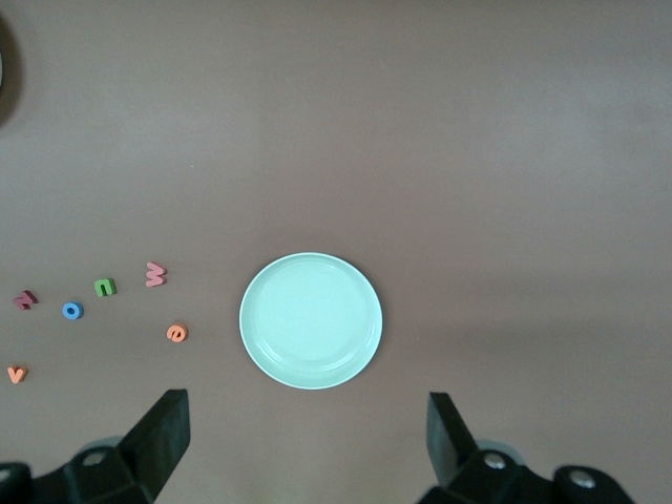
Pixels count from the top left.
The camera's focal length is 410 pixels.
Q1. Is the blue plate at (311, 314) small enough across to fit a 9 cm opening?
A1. no

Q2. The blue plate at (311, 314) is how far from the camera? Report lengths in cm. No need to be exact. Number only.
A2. 58

